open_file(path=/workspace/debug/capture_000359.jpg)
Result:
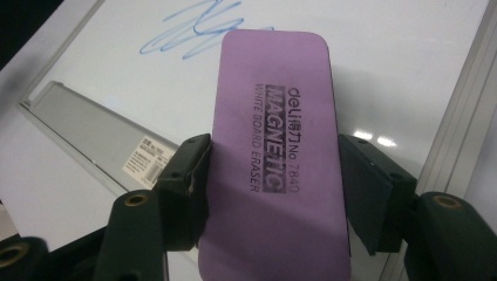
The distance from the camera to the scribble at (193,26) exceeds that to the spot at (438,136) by 12.1 centimeters.
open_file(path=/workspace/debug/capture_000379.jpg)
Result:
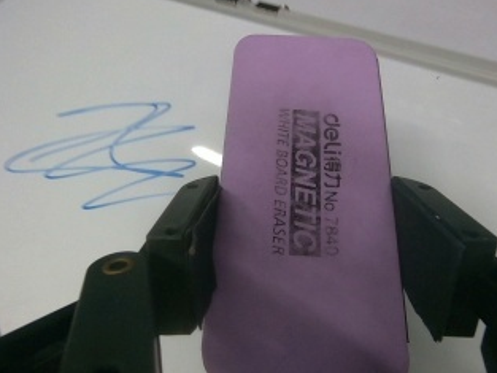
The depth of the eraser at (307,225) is 9.0 centimeters.
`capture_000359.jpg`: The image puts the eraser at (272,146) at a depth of 9.4 centimeters.
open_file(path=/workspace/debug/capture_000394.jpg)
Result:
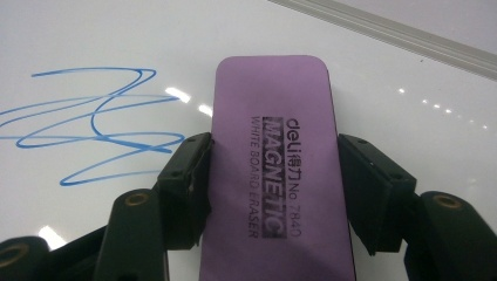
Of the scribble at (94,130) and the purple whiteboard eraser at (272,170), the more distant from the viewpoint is the scribble.
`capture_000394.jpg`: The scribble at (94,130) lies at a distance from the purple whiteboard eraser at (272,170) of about 10.6 centimeters.
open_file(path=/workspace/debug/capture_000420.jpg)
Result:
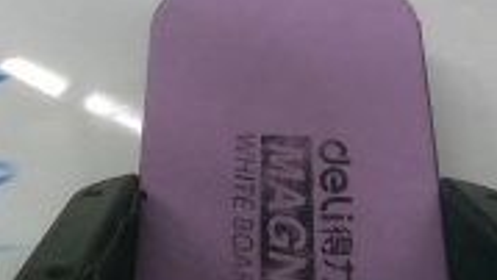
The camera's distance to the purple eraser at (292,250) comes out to 8.7 centimeters.
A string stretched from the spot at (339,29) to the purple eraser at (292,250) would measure 3.9 centimeters.
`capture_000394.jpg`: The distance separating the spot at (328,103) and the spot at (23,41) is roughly 19.6 centimeters.
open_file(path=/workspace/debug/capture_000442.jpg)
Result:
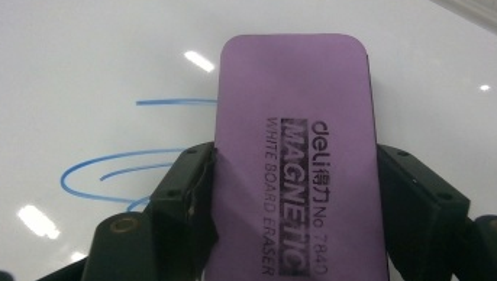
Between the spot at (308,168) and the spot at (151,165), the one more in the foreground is the spot at (308,168).
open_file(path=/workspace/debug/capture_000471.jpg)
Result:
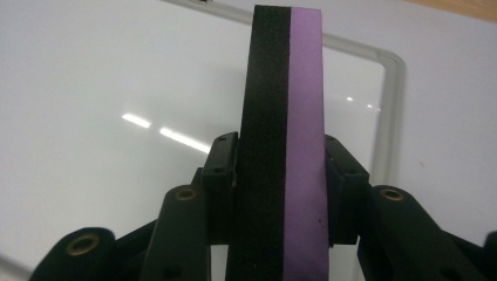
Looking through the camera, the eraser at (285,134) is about 9.2 centimeters away.
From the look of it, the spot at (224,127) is 18.6 centimeters from the camera.
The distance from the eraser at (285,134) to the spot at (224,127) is 9.9 centimeters.
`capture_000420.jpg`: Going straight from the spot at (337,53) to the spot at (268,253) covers 3.5 centimeters.
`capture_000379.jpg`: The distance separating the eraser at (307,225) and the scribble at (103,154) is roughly 15.4 centimeters.
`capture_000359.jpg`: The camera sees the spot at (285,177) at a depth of 8.9 centimeters.
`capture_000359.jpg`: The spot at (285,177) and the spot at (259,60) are 5.5 centimeters apart.
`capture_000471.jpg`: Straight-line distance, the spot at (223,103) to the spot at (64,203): 12.2 centimeters.
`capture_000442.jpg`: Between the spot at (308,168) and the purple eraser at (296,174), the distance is 0.3 centimeters.
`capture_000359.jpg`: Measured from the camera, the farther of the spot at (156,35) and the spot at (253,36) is the spot at (156,35).
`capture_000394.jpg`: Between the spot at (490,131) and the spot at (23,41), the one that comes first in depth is the spot at (490,131).
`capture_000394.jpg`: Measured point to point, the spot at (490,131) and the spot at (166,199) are 16.0 centimeters apart.
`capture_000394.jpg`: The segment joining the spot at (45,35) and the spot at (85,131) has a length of 8.4 centimeters.
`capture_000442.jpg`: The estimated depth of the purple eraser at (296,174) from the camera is 8.3 centimeters.
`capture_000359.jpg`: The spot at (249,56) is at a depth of 11.5 centimeters.
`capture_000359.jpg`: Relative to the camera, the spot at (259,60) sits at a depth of 11.4 centimeters.
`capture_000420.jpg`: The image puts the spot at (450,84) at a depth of 14.3 centimeters.
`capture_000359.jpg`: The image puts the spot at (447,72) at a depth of 13.5 centimeters.
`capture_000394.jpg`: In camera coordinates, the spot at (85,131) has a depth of 13.7 centimeters.
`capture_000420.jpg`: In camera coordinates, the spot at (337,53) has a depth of 10.1 centimeters.
